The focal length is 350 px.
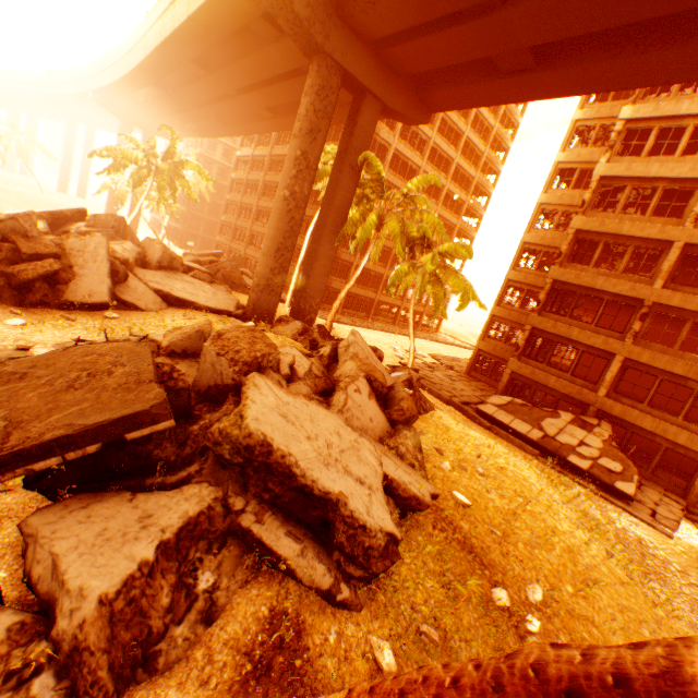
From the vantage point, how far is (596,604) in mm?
7785

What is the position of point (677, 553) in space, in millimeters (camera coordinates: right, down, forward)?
(11181, 6953, 11867)

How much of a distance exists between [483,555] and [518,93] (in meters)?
20.1

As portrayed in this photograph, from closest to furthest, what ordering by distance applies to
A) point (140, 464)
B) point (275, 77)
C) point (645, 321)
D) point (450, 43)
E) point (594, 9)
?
point (140, 464) → point (594, 9) → point (450, 43) → point (645, 321) → point (275, 77)

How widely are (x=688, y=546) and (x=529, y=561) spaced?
382 inches

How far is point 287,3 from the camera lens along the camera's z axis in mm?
14711

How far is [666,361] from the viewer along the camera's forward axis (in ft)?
55.6

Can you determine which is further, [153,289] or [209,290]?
[209,290]

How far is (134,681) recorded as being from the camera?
326 cm

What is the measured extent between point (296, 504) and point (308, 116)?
18348 millimetres

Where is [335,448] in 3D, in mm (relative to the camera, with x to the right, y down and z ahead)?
(-224, 1637, 5727)

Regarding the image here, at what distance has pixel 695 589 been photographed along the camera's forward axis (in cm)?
1059

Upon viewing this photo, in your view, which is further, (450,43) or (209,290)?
(209,290)

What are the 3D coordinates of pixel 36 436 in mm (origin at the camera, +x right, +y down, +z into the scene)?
(-3279, 921, 3662)

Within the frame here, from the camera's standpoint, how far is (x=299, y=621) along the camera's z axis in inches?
164

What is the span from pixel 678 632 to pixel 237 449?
11.6 m

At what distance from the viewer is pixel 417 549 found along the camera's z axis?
6152 mm

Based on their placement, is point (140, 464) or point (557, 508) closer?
point (140, 464)

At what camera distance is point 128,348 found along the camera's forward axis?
17.9 ft

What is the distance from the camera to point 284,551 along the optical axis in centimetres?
463

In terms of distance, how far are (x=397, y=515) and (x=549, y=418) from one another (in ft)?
51.6

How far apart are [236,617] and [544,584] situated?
22.4 ft

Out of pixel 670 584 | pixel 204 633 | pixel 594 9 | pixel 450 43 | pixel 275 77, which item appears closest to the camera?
pixel 204 633
